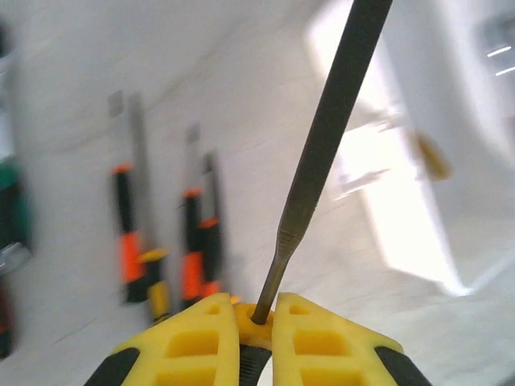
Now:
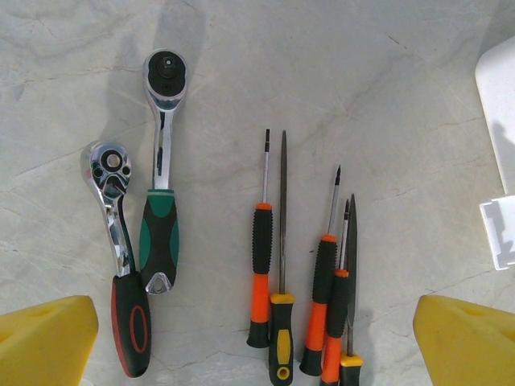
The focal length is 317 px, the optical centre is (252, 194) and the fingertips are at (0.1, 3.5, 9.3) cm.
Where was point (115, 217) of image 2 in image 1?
out of view
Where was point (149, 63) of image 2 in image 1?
out of view
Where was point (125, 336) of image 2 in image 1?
out of view
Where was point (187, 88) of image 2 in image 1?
[19, 52]
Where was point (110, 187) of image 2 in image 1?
out of view
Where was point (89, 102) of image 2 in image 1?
out of view
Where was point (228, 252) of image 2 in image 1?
[92, 216]
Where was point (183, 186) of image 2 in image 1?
[31, 155]
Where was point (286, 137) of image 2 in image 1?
[140, 99]
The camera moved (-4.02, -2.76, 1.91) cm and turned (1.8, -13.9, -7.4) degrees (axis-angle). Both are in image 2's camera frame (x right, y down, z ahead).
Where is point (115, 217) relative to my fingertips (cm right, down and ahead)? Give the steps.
In image 1: out of view, so can't triangulate
Estimated depth ≈ 19.2 cm
Right of the camera = (x − centre x) × depth ÷ focal length = (115 − 252) × 19.2 ÷ 317 = -8.3 cm
Down from the camera = (y − centre y) × depth ÷ focal length = (217 − 194) × 19.2 ÷ 317 = 1.4 cm
From the fingertips = (right, down, depth) − fingertips = (-8.3, 1.4, 19.2) − (0.1, 3.5, 9.3) = (-8.4, -2.1, 9.9) cm
Is that point where the fingertips would close? no
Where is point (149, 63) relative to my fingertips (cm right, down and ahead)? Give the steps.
In image 1: out of view, so can't triangulate
Estimated depth ≈ 19.0 cm
Right of the camera = (x − centre x) × depth ÷ focal length = (149 − 252) × 19.0 ÷ 317 = -6.2 cm
Down from the camera = (y − centre y) × depth ÷ focal length = (63 − 194) × 19.0 ÷ 317 = -7.9 cm
From the fingertips = (right, down, depth) − fingertips = (-6.2, -7.9, 19.0) − (0.1, 3.5, 9.3) = (-6.3, -11.4, 9.7) cm
Is that point where the fingertips would close? no
